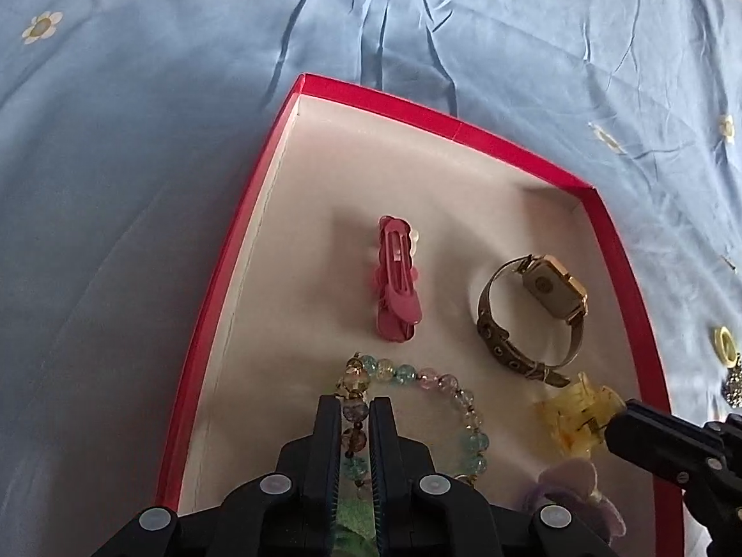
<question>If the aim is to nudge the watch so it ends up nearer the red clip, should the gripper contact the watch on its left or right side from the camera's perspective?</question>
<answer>Right</answer>
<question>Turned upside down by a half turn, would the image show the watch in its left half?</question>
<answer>Yes</answer>
